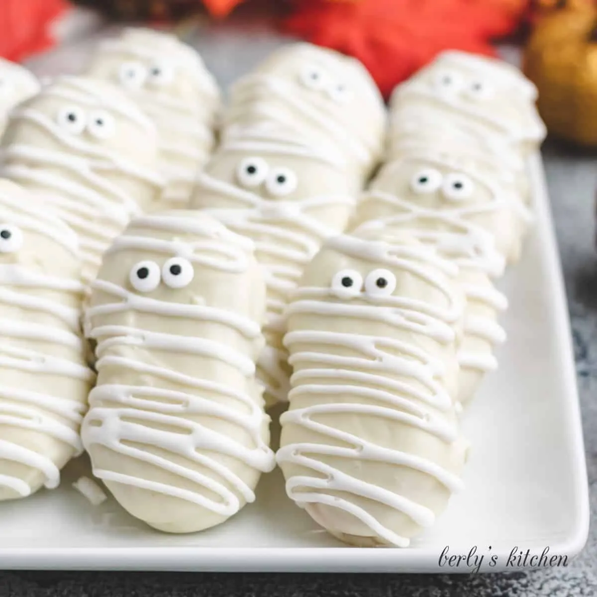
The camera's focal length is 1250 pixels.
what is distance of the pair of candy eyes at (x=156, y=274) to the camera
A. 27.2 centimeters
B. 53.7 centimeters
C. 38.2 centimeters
A. 27.2 centimeters
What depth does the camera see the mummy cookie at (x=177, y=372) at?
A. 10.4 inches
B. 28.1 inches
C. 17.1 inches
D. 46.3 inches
A. 10.4 inches
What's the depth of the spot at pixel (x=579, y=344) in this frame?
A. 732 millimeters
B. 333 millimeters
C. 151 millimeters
B. 333 millimeters
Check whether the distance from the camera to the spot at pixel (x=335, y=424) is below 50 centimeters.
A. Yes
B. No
A. Yes
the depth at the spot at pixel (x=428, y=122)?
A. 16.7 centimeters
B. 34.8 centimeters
B. 34.8 centimeters
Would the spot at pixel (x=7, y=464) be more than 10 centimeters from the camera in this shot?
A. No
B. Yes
B. Yes
